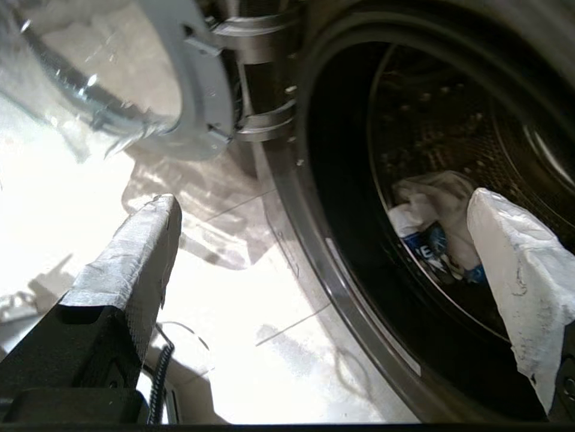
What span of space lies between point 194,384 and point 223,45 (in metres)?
0.748

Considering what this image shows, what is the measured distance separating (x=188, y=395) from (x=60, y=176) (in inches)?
26.36

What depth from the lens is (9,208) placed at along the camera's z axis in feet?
3.394

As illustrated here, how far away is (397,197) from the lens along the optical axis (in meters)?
0.569

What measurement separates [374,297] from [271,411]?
45.8cm

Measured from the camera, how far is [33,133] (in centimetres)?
111.5

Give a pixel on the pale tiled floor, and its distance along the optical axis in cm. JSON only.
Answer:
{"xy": [244, 336], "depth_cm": 90.7}

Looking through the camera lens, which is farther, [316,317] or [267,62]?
[316,317]

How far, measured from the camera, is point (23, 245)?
3.275 ft

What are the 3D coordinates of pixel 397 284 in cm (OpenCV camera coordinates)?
(15.7, 9.7, 55.6)

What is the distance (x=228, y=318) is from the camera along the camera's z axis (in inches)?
36.32

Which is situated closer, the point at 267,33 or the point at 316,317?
the point at 267,33

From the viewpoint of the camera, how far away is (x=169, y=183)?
1041 millimetres

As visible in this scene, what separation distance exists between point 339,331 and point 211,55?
698mm

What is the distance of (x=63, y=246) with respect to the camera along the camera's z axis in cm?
99.2

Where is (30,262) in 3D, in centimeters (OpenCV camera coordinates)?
(-64.2, 11.6, 98.1)

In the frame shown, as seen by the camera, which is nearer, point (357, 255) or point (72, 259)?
point (357, 255)

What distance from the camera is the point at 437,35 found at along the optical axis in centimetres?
27.6
